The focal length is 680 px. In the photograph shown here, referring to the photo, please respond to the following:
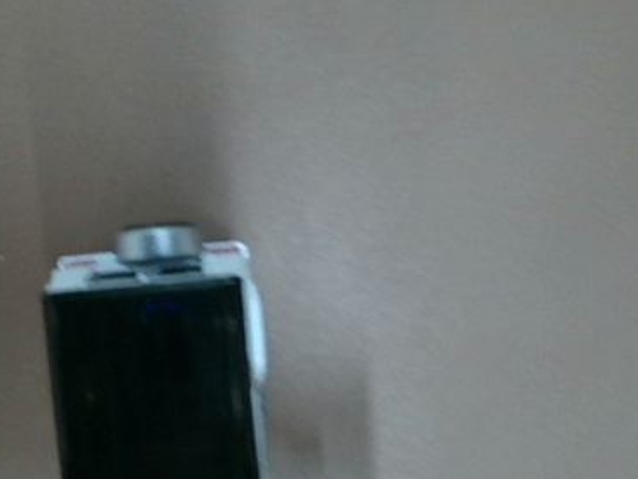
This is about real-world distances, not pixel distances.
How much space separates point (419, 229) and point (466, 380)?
47mm

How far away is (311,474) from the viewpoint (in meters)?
0.19

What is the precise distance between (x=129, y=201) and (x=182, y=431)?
0.237 ft

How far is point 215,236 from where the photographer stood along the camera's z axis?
0.19 metres

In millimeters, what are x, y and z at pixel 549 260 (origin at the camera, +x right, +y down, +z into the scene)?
(67, 6, 206)

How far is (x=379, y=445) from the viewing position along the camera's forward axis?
0.20 meters

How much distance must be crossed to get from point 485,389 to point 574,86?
0.300 ft

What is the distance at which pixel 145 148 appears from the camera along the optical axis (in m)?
0.18

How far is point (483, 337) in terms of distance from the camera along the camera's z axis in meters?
0.20

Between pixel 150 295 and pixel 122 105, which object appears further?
pixel 122 105

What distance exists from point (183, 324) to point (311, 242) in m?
0.06

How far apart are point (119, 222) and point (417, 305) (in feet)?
0.29

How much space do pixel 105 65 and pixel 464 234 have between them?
0.11 m

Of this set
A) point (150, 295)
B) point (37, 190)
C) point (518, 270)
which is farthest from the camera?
point (518, 270)

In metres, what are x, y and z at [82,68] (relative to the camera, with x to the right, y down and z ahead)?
(-0.065, -0.047, 0.181)

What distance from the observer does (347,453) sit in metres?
0.20

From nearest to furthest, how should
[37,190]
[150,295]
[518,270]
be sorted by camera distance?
1. [150,295]
2. [37,190]
3. [518,270]

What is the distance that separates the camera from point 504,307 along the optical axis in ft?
0.67

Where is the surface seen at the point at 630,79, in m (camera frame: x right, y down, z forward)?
(0.089, -0.046, 0.210)

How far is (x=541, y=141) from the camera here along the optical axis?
8.09 inches

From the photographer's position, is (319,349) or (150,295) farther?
(319,349)

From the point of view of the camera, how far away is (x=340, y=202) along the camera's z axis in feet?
0.64
